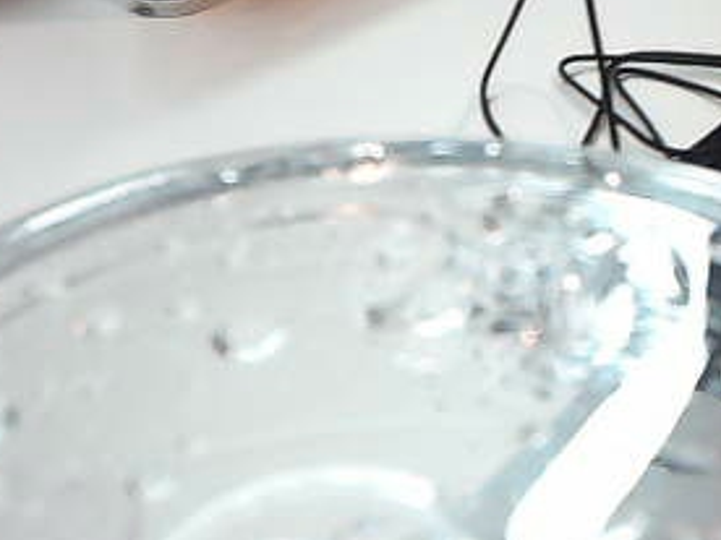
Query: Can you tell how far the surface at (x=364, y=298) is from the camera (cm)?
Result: approx. 35.0 centimetres
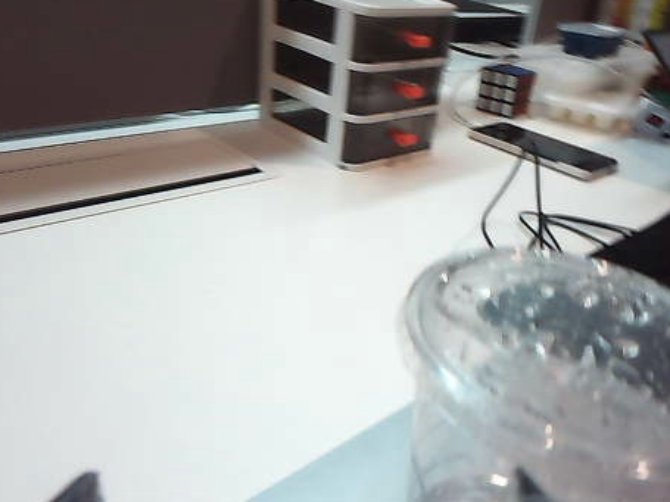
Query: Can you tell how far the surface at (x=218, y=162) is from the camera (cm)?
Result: approx. 64.4 centimetres
